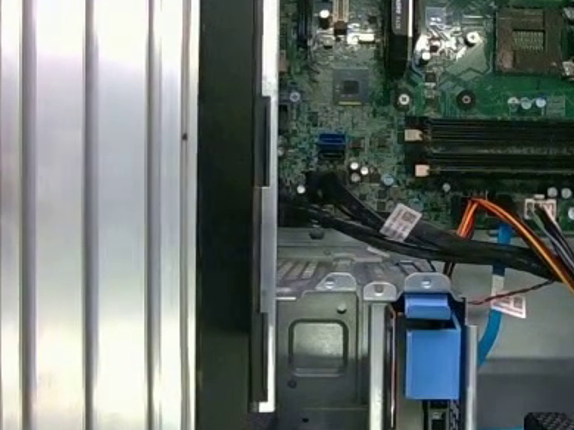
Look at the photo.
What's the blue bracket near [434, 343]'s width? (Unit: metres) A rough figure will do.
Approximately 0.02 metres.
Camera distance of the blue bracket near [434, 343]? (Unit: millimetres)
Estimated at 220 millimetres.
